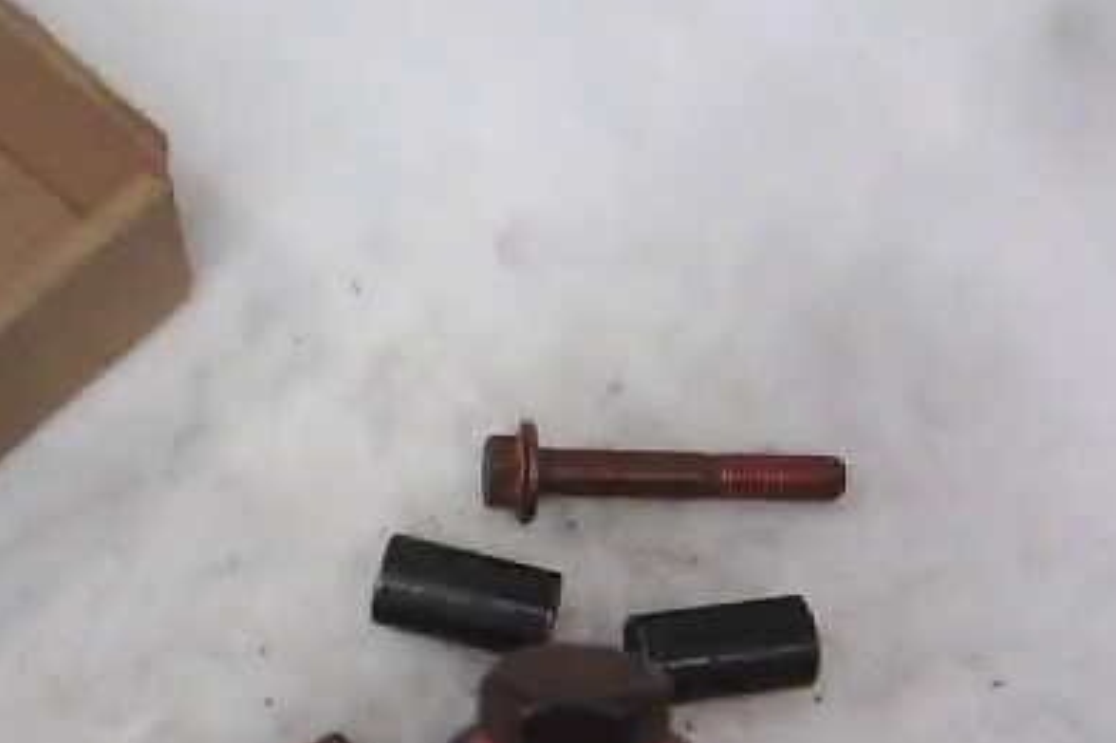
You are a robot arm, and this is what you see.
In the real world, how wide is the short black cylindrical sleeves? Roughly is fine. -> 2 centimeters.
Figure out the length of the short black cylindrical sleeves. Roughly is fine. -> 4 centimeters.
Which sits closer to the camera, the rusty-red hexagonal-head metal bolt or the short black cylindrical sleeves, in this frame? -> The rusty-red hexagonal-head metal bolt.
